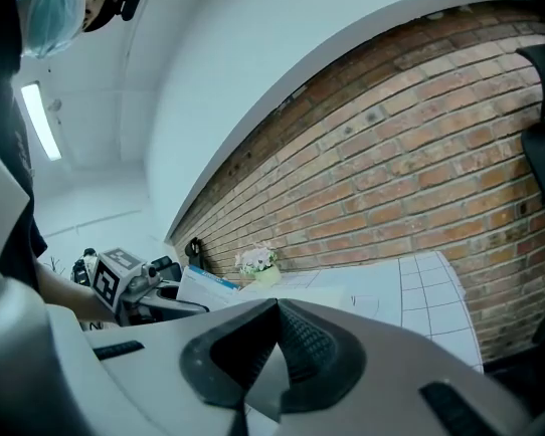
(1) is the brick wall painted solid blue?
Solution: No, it's bare reddish-brown and tan brick.
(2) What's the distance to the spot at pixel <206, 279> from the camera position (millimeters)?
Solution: Approximately 203 mm.
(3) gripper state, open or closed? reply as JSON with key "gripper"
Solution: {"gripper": "open"}
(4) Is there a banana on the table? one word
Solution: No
